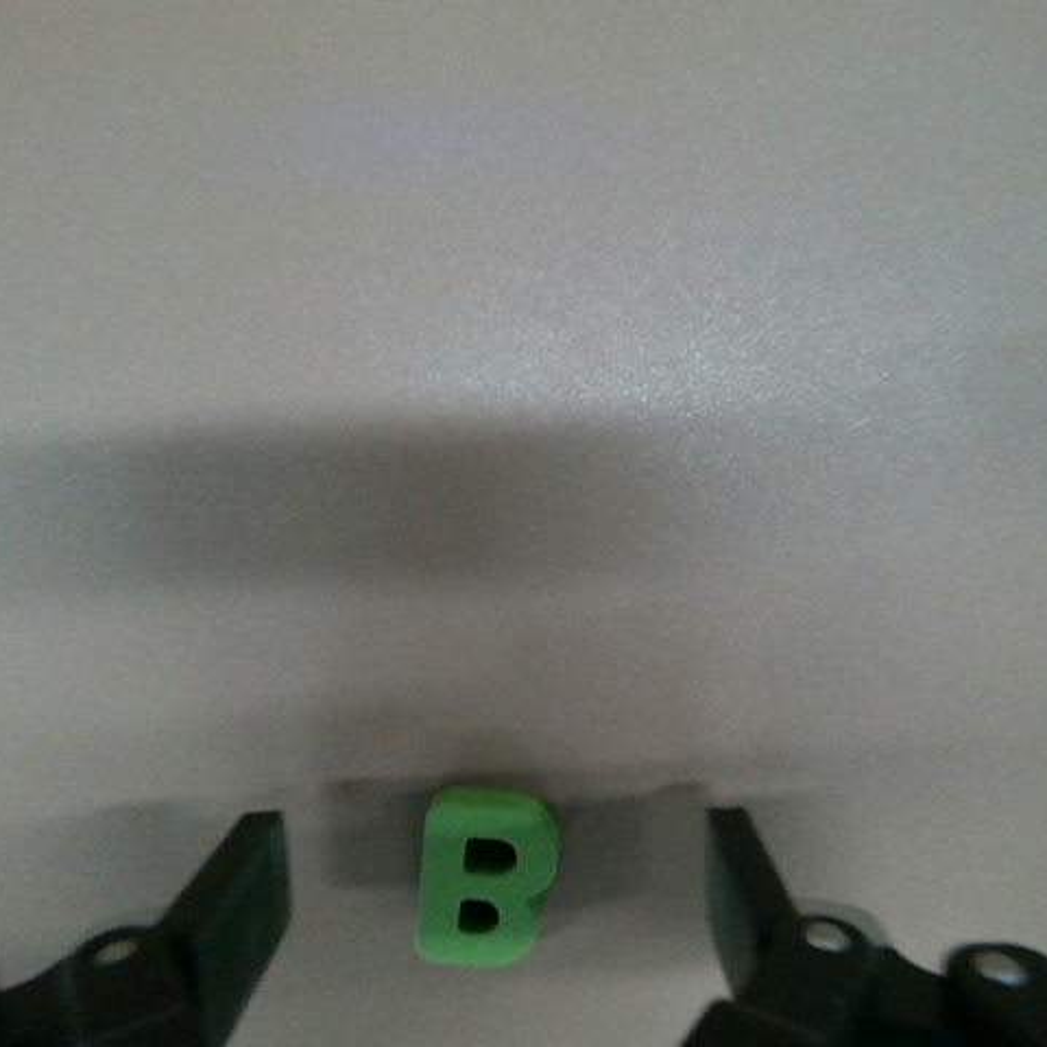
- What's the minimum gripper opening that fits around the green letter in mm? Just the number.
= 23
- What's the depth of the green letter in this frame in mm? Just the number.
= 158
